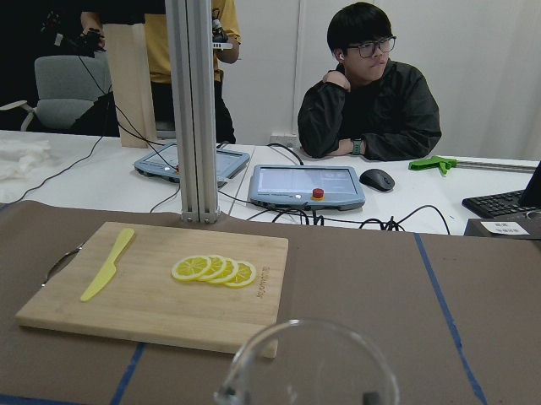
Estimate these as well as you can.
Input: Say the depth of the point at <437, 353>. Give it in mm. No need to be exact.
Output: Around 485 mm.
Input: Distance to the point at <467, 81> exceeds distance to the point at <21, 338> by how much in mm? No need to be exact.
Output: by 1938 mm
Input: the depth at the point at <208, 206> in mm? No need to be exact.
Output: Looks like 708 mm.
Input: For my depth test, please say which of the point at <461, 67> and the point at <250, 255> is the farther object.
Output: I think the point at <461, 67>.
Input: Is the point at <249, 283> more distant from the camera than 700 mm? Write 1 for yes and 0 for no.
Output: 0
